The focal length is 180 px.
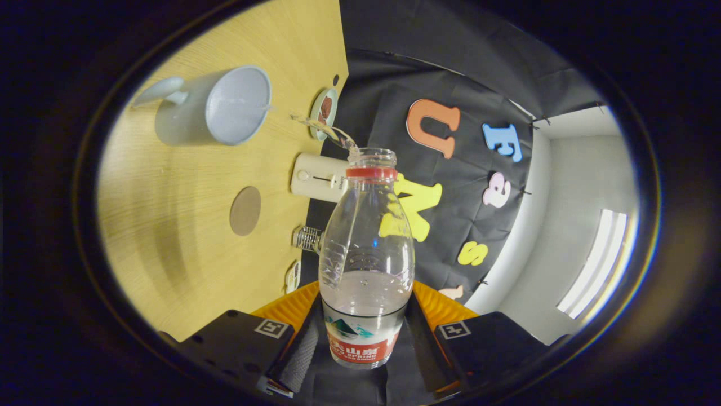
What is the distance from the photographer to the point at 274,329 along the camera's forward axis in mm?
60

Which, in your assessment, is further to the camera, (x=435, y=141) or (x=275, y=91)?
(x=435, y=141)

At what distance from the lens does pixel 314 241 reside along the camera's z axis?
0.602 m

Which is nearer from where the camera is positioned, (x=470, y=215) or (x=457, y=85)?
(x=457, y=85)

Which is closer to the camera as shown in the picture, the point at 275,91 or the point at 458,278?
the point at 275,91

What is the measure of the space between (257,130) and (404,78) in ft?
3.024

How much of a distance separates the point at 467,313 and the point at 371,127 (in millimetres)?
845

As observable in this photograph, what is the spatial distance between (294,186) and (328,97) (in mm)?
343

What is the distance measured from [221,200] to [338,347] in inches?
9.83

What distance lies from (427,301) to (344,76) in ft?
2.981

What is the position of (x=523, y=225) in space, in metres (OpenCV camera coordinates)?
(1.345, 0.157, 1.152)

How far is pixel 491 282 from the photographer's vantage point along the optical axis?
50.38 inches

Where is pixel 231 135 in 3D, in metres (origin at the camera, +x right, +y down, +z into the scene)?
(-0.106, -0.067, 0.105)

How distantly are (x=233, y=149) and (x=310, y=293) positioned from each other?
0.789 ft

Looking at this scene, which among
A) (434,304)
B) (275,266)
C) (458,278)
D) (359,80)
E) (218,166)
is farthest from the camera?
(458,278)

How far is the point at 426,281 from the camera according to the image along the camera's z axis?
1.091 meters

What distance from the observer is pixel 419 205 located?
91.7 centimetres

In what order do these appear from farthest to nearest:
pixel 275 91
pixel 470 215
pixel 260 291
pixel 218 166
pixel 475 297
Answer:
pixel 475 297 > pixel 470 215 > pixel 260 291 > pixel 275 91 > pixel 218 166

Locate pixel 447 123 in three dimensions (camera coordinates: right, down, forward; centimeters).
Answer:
(42.7, -52.0, 80.1)

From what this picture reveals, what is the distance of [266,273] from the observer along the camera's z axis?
1.338ft

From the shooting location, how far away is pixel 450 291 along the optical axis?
1.173m

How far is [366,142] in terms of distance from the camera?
0.781m

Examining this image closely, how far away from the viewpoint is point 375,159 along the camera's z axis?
4.08 inches
